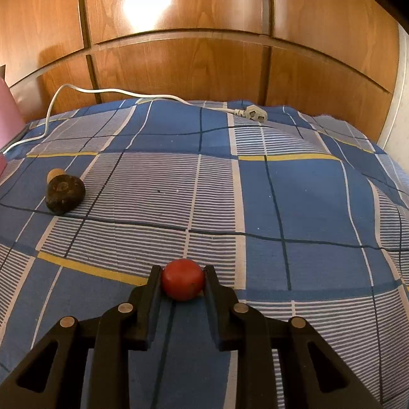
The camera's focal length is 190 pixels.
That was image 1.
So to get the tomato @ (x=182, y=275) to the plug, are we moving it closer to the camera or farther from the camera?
Farther.
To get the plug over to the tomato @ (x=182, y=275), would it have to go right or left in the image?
Left.
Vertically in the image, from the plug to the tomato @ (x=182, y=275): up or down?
Down.
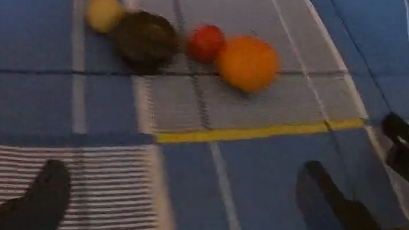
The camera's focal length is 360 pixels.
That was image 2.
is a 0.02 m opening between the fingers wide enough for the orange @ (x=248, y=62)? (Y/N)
N.
